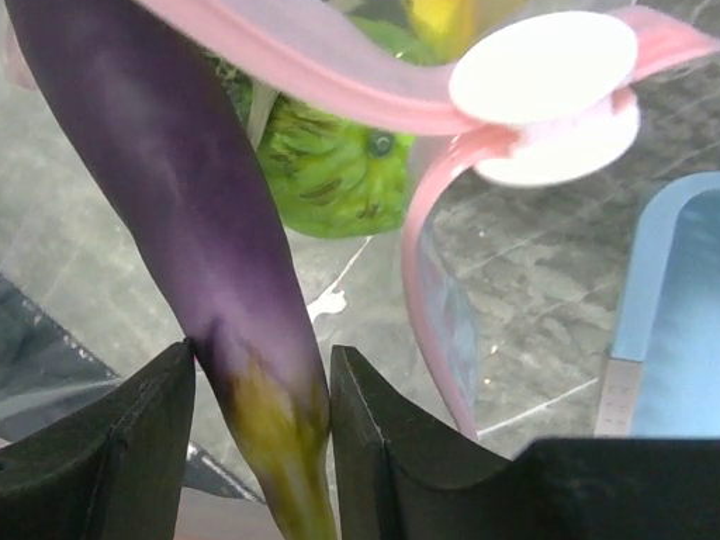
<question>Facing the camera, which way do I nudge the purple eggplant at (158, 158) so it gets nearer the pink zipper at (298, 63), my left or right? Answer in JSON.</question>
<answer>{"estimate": "left"}</answer>
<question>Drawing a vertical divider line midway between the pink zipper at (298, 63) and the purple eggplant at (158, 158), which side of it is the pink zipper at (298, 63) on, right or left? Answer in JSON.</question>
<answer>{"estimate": "right"}</answer>
